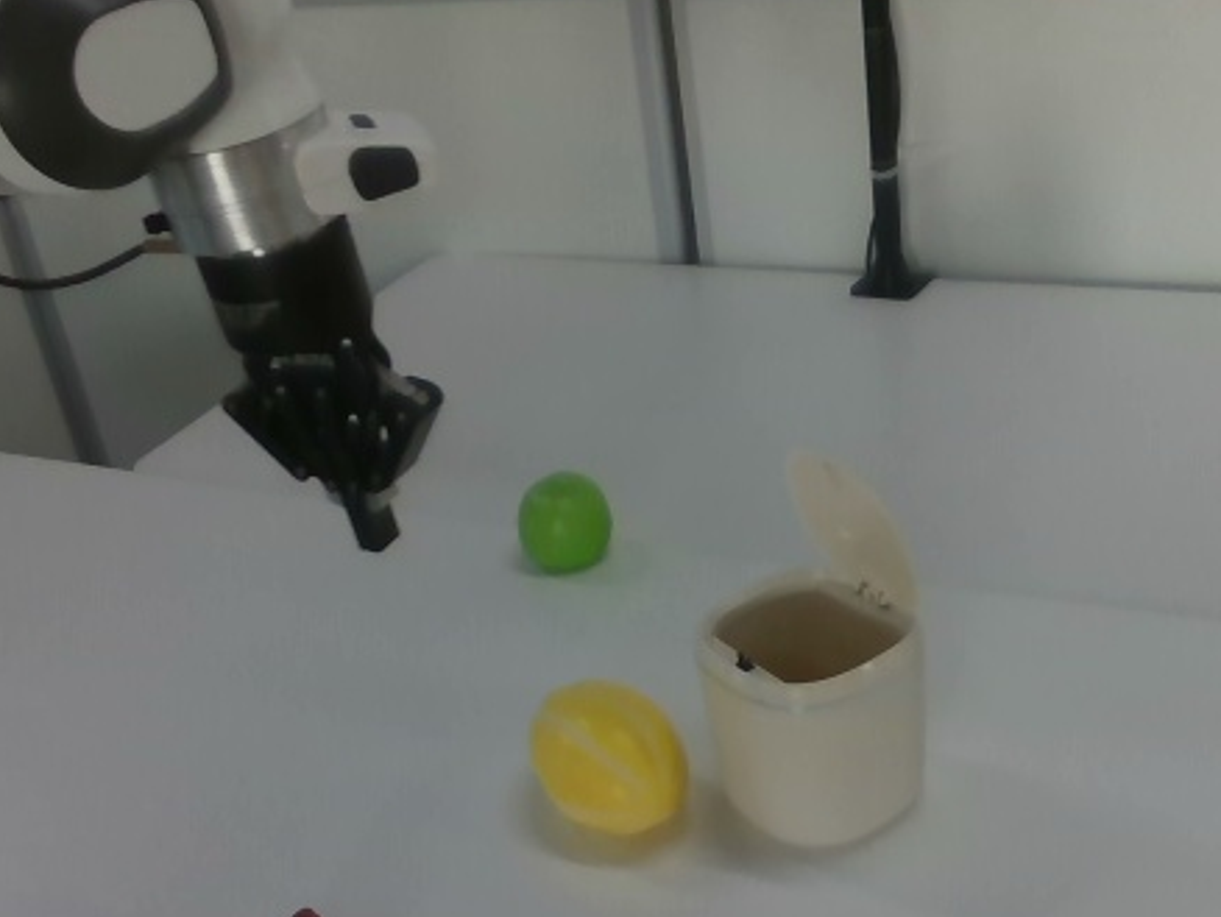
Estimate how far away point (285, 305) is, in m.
0.793
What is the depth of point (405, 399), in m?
0.827
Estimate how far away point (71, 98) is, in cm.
65.5
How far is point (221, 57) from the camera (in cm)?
70.7
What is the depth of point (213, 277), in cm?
79.4
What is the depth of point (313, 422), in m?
0.859
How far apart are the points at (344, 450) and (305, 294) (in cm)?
8.9
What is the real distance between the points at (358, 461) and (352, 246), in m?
0.109
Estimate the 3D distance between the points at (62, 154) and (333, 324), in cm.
16.7
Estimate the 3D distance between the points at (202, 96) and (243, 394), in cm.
20.8
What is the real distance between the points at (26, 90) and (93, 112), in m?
0.025
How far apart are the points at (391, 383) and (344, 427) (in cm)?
3.8
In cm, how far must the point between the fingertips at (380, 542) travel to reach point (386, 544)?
0.7
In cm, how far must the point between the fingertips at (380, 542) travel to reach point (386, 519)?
2.2
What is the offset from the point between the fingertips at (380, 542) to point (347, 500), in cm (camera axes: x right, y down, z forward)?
-1.3, -2.0, -2.5
